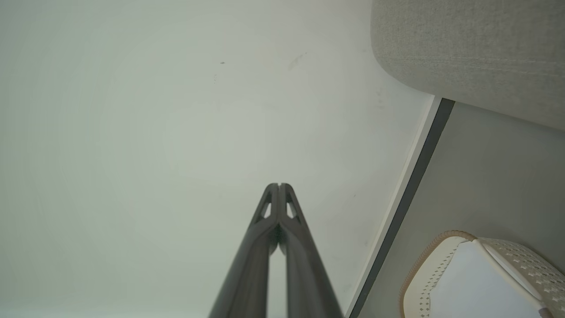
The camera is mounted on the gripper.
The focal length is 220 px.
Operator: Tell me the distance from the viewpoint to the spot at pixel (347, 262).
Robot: 82.3 cm
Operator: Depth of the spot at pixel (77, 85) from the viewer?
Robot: 47.2 cm
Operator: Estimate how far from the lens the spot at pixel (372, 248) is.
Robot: 78.9 cm
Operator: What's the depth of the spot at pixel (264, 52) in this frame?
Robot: 47.7 cm
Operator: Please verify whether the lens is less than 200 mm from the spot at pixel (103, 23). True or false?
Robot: false
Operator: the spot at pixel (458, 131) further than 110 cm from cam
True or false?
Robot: false
